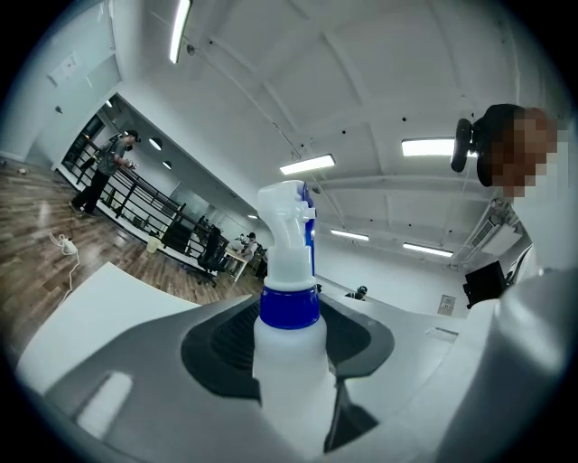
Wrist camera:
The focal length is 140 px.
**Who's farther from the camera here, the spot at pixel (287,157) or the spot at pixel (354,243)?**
The spot at pixel (354,243), by depth.

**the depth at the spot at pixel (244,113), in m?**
I'd say 2.47 m.

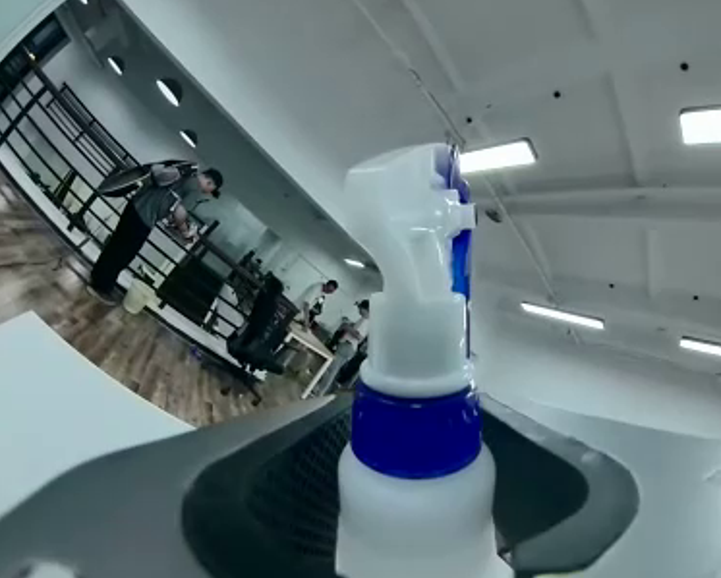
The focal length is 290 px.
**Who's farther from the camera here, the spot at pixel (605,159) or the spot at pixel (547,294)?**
The spot at pixel (547,294), by depth.

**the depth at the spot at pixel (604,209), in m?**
I'd say 2.09 m.

